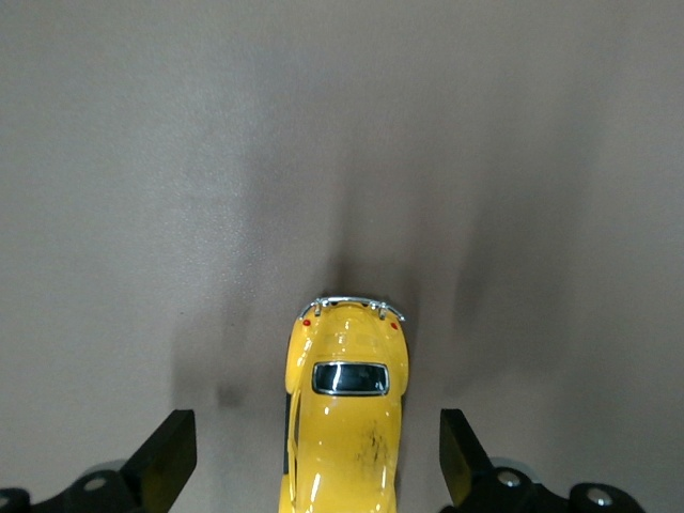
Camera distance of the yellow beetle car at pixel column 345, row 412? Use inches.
That's 5 inches.
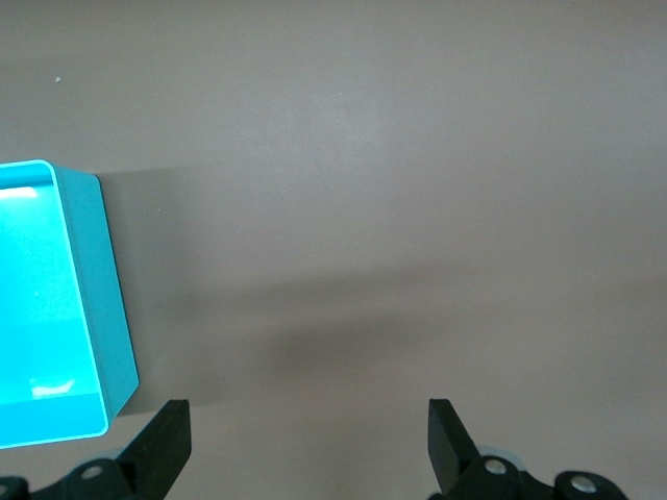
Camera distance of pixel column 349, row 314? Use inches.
That's 22 inches.
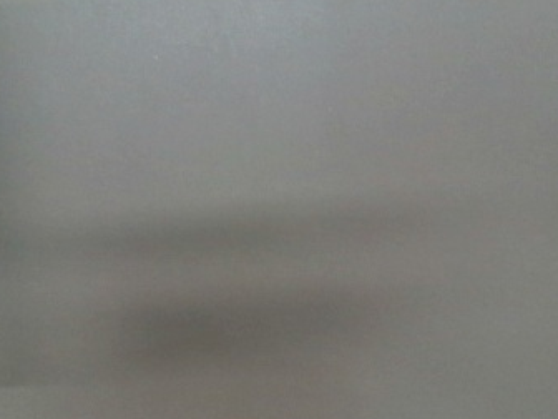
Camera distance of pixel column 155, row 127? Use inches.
That's 21 inches.
